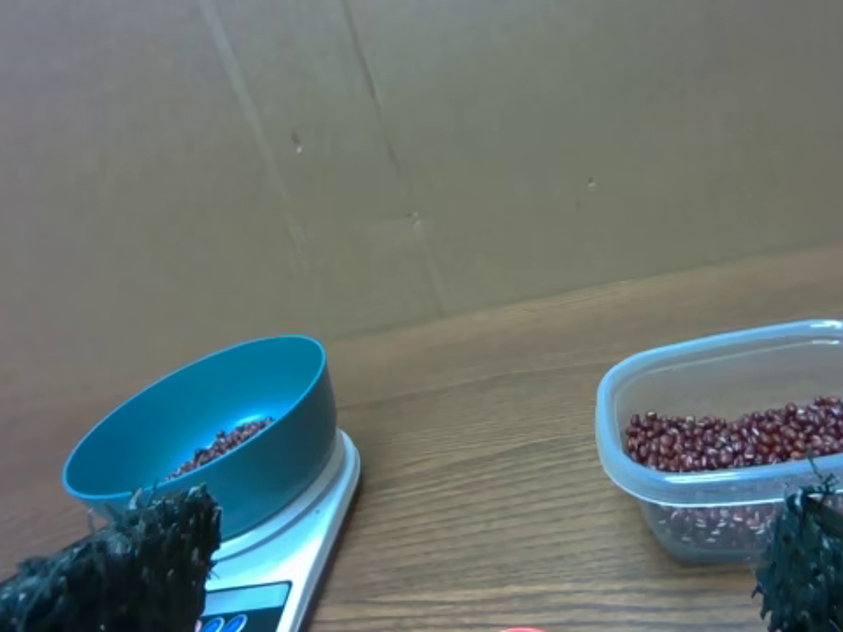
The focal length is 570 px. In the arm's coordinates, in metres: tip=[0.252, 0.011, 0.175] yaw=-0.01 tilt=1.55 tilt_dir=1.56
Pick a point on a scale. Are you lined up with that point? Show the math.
Scale: pixel (271, 560)
Going straight down, the gripper lands: below the picture
Offset right in the picture: about -0.185 m
Offset up in the picture: about 0.170 m
Picture right, in the arm's axes = (cos(yaw), sin(yaw)) = (cos(-0.01), sin(-0.01)) = (1.000, -0.010)
Picture up, in the arm's axes = (-sin(yaw), cos(yaw)) = (0.010, 1.000)
Move = offset right * picture right + offset up * picture up = -0.185 * (1.000, -0.010) + 0.170 * (0.010, 1.000) = (-0.183, 0.172) m
New position = tip + move = (0.252, 0.011) + (-0.183, 0.172) = (0.069, 0.183) m
Distance to move = sqrt((-0.183)^2 + 0.172^2) = 0.251 m
Lined up (within 0.02 m)? 0.251 >= 0.02, so no
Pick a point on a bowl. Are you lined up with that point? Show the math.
Bowl: pixel (260, 380)
Going straight down, the gripper lands: below the picture
Offset right in the picture: about -0.225 m
Offset up in the picture: about 0.310 m
Picture right, in the arm's axes = (cos(yaw), sin(yaw)) = (cos(-0.01), sin(-0.01)) = (1.000, -0.010)
Picture up, in the arm's axes = (-sin(yaw), cos(yaw)) = (0.010, 1.000)
Move = offset right * picture right + offset up * picture up = -0.225 * (1.000, -0.010) + 0.310 * (0.010, 1.000) = (-0.222, 0.312) m
New position = tip + move = (0.252, 0.011) + (-0.222, 0.312) = (0.030, 0.323) m
Distance to move = sqrt((-0.222)^2 + 0.312^2) = 0.383 m
Lined up (within 0.02 m)? 0.383 >= 0.02, so no
